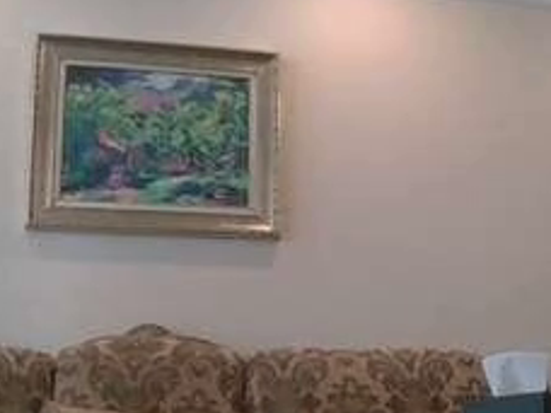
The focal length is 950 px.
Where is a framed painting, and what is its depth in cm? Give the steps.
Position in the image: (153, 136)
Edges: (34, 132), (278, 142)
Size in pixels = sqrt((278 - 34)**2 + (142 - 132)**2) = 244 px
Real size ~ 78.5 cm
Depth = focal length * real size / size in pixels = 950 * 78.5 / 244 = 305.6 cm
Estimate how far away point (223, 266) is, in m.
3.053
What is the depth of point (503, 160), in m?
3.325
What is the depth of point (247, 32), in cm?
324.2
